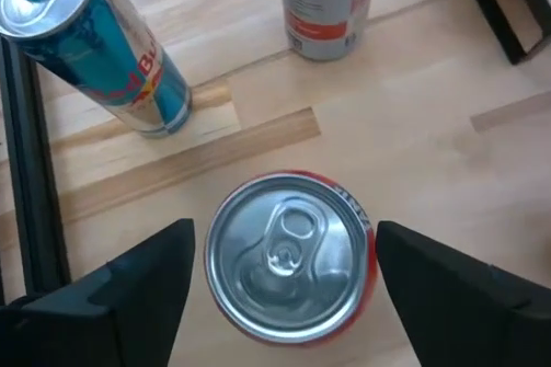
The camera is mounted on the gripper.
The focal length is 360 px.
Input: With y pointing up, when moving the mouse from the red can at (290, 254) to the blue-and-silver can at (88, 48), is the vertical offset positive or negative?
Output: positive
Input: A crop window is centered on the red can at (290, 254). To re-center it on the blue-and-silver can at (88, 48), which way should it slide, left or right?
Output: left
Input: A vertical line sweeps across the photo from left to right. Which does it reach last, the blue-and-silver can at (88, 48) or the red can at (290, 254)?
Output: the red can
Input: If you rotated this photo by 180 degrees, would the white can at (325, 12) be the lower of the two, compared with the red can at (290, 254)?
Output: yes
